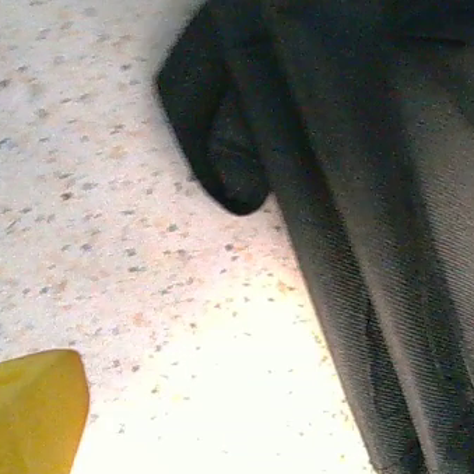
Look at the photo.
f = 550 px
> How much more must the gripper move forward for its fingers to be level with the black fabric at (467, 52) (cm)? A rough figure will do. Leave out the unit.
7
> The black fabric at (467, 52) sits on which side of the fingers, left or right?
right
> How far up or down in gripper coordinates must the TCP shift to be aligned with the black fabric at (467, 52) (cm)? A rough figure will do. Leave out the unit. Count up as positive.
4
